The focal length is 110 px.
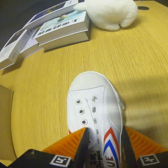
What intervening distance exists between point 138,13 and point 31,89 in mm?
475

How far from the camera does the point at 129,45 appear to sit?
0.810 ft

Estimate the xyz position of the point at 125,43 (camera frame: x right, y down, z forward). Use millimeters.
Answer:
(101, -120, 255)

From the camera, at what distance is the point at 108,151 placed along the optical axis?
115mm

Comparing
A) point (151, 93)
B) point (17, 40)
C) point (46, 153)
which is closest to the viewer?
point (46, 153)

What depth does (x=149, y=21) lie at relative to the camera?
27.0 centimetres

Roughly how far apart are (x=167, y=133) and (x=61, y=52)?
1.150 ft

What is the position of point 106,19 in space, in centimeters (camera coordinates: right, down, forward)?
(5.3, -21.0, 26.9)

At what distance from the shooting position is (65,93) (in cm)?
24.7

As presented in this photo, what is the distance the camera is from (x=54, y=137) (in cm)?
20.9

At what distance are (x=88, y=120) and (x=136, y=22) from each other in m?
0.36

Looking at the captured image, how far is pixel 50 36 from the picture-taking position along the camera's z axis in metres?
0.30

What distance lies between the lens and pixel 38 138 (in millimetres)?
223

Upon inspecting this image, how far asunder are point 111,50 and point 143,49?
0.08 m

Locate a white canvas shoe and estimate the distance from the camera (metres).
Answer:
(95, 108), 0.153 metres

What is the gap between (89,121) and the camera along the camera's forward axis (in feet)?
0.49

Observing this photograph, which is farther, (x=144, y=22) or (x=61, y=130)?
(x=144, y=22)

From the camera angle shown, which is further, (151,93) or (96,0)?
(96,0)

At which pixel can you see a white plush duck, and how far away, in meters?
(110, 6), 0.225 meters
